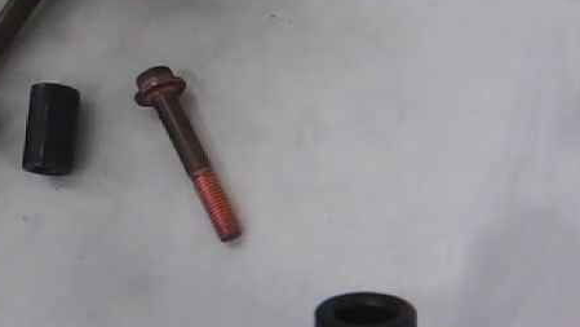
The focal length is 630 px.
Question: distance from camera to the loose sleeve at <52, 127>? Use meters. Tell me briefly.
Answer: From the lens, the loose sleeve at <52, 127> is about 0.244 m away.

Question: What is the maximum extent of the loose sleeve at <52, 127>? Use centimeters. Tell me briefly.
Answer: Tip to tip, the loose sleeve at <52, 127> measures about 3.6 cm.

